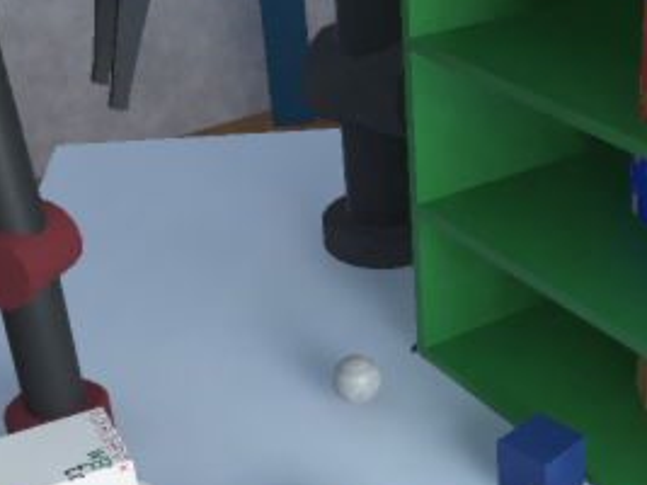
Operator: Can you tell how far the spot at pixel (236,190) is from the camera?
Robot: Around 135.3 cm.
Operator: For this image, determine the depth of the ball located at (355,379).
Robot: Its depth is about 94.2 cm.
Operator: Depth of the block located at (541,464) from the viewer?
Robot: 80.1 cm, roughly.
